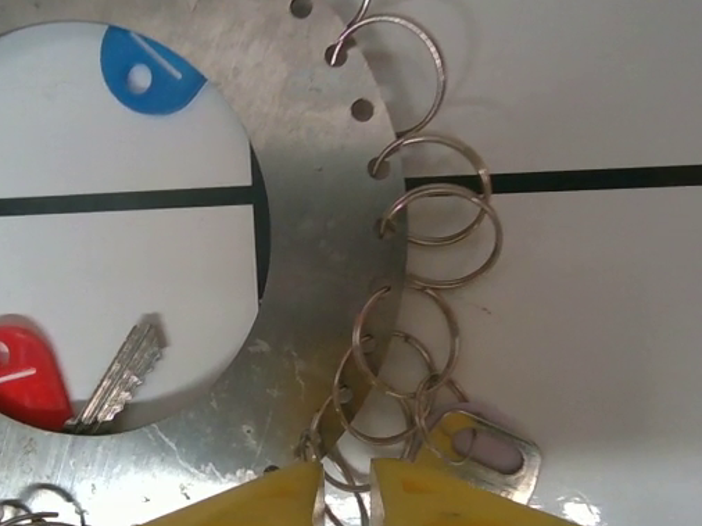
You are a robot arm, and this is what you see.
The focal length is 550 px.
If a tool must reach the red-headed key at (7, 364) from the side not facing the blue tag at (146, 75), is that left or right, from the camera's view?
Left
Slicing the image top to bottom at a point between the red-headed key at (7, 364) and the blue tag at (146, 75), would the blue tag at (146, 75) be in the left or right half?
Right
